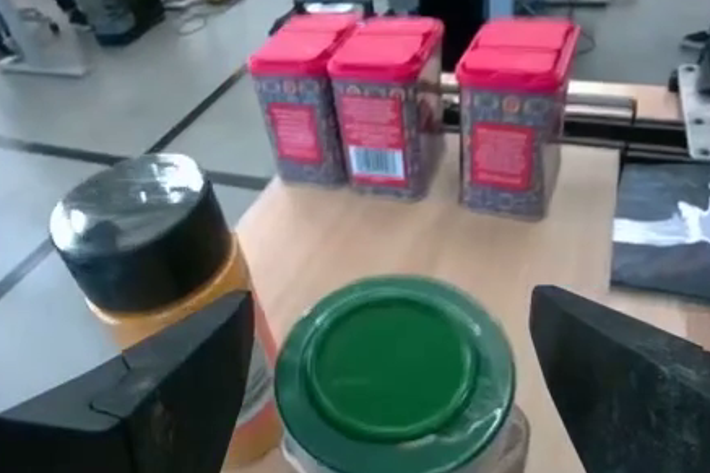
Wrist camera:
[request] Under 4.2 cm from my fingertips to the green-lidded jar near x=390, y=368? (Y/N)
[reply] Y
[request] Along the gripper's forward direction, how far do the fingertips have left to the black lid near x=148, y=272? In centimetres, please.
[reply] 2.7 cm
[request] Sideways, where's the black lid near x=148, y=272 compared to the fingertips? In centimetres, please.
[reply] 6.2 cm left
